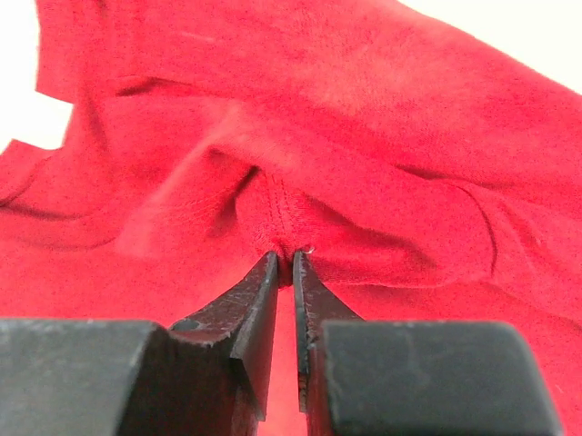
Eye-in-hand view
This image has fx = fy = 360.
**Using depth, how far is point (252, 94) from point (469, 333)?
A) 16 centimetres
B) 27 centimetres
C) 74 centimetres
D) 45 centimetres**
A) 16 centimetres

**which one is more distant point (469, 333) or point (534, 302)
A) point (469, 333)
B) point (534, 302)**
B) point (534, 302)

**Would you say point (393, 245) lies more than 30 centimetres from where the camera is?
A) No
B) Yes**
A) No

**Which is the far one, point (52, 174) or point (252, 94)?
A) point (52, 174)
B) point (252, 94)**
A) point (52, 174)

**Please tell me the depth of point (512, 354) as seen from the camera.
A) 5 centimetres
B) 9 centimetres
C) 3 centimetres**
C) 3 centimetres

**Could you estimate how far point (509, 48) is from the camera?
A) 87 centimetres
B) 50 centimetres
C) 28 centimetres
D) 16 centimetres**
D) 16 centimetres

